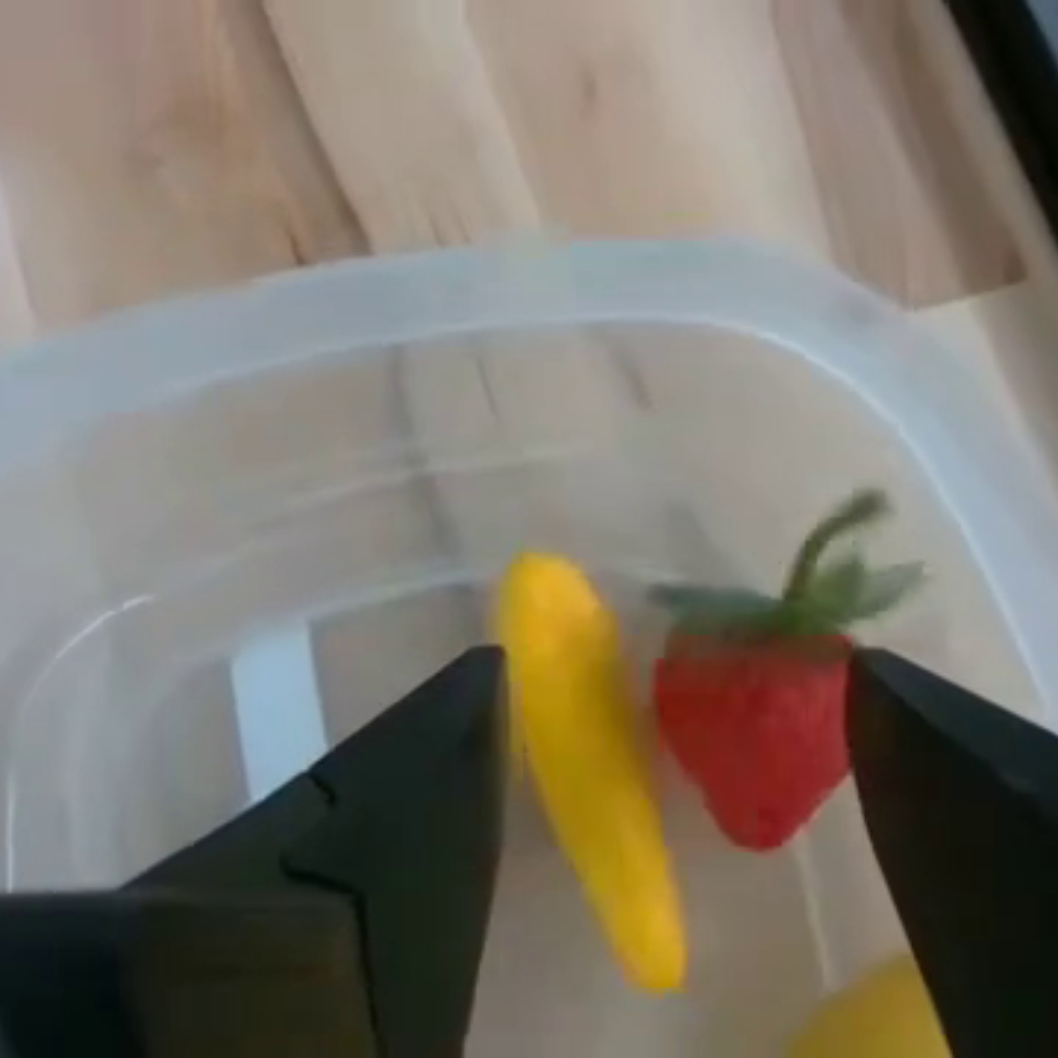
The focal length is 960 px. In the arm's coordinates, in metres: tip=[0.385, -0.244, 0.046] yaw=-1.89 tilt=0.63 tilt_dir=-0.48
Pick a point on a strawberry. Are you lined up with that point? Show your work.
Strawberry: pixel (756, 650)
Spot straight below the gripper: (655, 711)
Offset right in the image ~ 0.013 m
Offset up in the image ~ 0.009 m
Image right, in the arm's axes = (cos(yaw), sin(yaw)) = (cos(-1.89), sin(-1.89)) = (-0.314, -0.949)
Image up, in the arm's axes = (-sin(yaw), cos(yaw)) = (0.949, -0.314)
Move = offset right * image right + offset up * image up = 0.013 * (-0.314, -0.949) + 0.009 * (0.949, -0.314) = (0.004, -0.015) m
Target = tip + move = (0.385, -0.244) + (0.004, -0.015) = (0.389, -0.259) m
Length of the move = sqrt(0.004**2 + (-0.015)**2) = 0.016 m
Lined up (within 0.02 m)? 0.016 < 0.02, so yes
